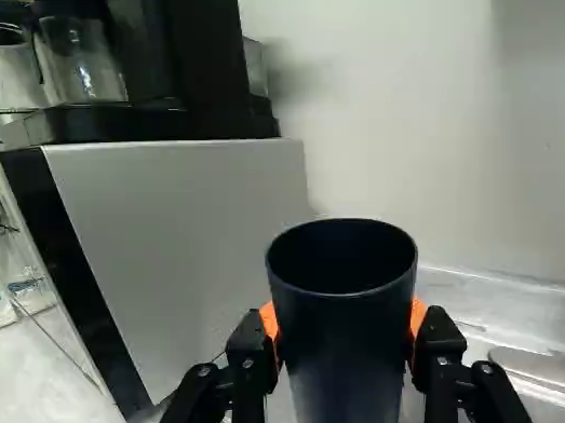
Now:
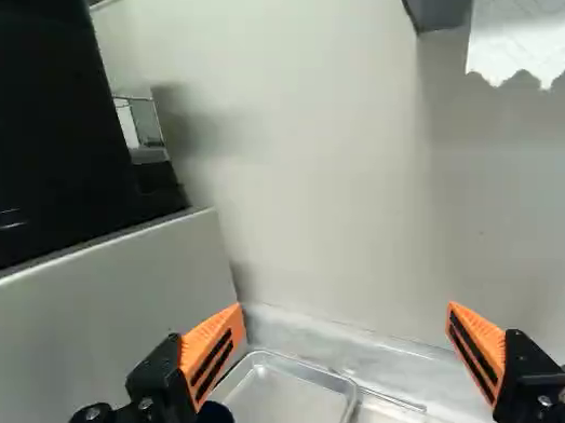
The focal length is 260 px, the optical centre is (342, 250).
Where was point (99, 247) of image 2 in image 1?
[231, 142]
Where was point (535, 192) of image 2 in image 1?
out of view
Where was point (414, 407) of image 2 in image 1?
[475, 326]
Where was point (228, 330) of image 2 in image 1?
moved
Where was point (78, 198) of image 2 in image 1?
[216, 104]
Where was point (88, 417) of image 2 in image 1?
on the gripper
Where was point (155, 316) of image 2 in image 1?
[258, 216]
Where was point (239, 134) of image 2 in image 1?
[323, 79]
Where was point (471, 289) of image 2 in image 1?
[536, 204]
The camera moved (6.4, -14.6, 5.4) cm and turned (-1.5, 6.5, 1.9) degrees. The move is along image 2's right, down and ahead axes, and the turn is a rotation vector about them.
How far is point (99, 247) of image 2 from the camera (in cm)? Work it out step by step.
In image 1: (231, 142)
Lens distortion: small
With the camera's turn undone = (231, 142) rotated by (1.5, -6.5, -1.9) degrees = (189, 132)
Parallax in y = 132 − 247 = -115 px
Pixels from centre = 132 − 250 = -118 px
Depth = (focal length × move down − pixels from centre × move ahead) / parallax = (260 × (-14.6) − (-118) × 5.4) / (-115) = (-3796 − (-637.2)) / (-115) = -3158.8 / (-115) = 27.5 cm
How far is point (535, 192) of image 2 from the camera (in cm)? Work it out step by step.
In image 1: out of view, so can't triangulate
Estimated depth ≈ 29.6 cm
